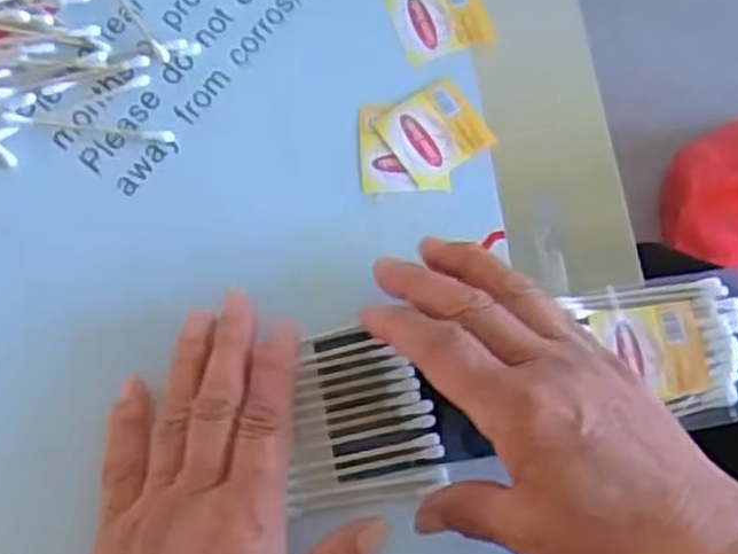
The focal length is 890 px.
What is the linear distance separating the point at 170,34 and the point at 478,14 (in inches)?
5.71

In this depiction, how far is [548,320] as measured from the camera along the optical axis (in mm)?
335

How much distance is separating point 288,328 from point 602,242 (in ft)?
0.48

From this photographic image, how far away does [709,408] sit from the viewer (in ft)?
1.21

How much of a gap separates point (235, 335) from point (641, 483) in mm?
163

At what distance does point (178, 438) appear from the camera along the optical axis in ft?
1.12

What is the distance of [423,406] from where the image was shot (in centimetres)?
37.4

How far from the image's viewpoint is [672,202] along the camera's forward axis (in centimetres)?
86.5

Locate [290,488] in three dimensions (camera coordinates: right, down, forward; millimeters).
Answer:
(-32, 85, 364)

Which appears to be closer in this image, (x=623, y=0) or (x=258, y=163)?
(x=258, y=163)

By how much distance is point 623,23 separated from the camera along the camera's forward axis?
101.2 centimetres

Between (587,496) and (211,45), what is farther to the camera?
(211,45)

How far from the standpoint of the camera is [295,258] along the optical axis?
398 millimetres

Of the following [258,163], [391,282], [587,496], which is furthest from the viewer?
[258,163]

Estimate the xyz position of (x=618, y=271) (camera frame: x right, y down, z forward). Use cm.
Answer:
(11.1, -0.3, 39.4)

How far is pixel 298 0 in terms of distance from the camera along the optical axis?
422 mm

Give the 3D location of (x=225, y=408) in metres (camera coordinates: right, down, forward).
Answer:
(-0.055, 0.050, 0.342)

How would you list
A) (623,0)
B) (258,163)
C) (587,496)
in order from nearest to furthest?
1. (587,496)
2. (258,163)
3. (623,0)

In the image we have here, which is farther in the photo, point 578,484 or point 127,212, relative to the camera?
point 127,212

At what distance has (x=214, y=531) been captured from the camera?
0.31 meters

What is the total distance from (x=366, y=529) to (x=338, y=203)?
0.465 feet

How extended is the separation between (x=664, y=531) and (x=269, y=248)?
202mm

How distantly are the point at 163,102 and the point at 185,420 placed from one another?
0.15 m
